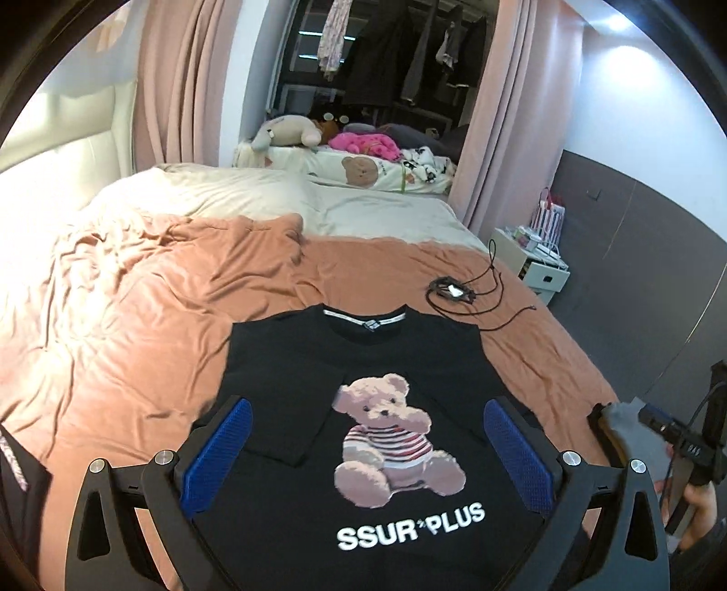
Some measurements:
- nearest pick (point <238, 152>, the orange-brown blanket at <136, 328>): orange-brown blanket at <136, 328>
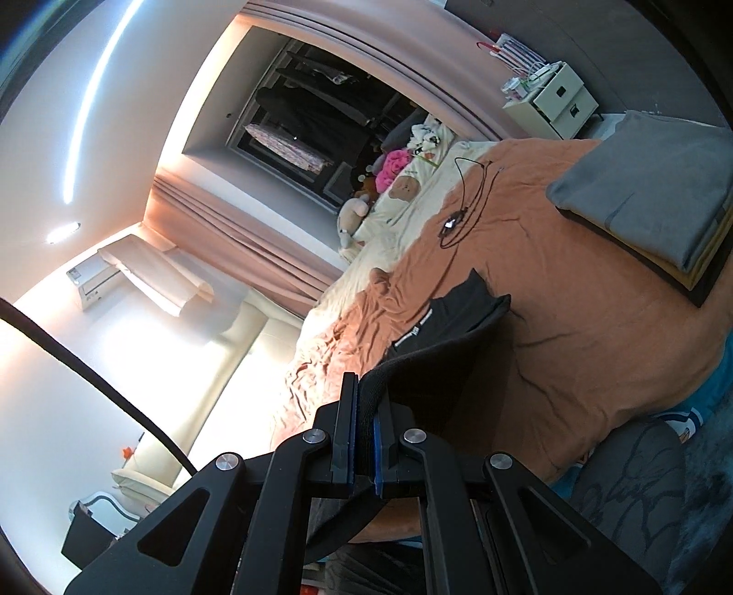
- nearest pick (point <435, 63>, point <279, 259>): point <435, 63>
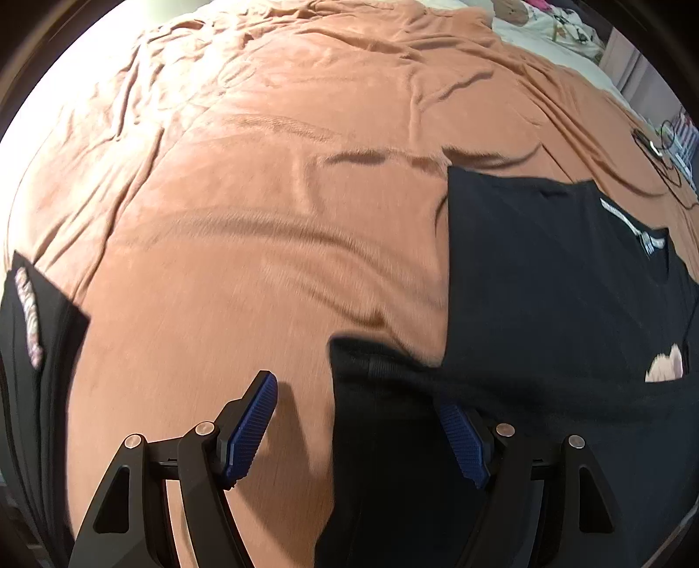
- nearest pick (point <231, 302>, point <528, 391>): point <528, 391>
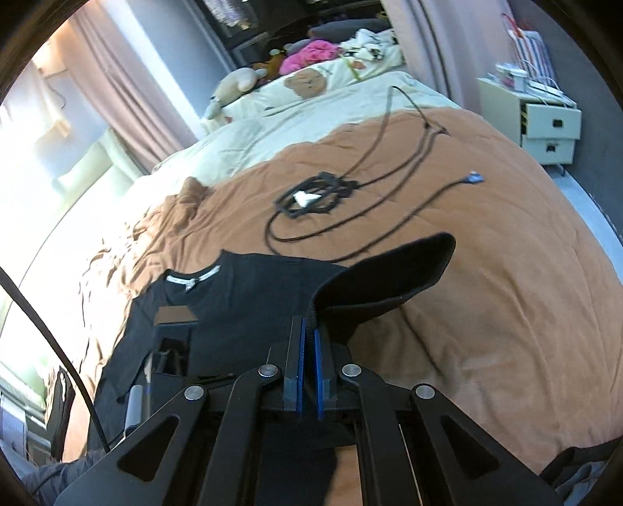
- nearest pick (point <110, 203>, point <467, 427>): point <467, 427>
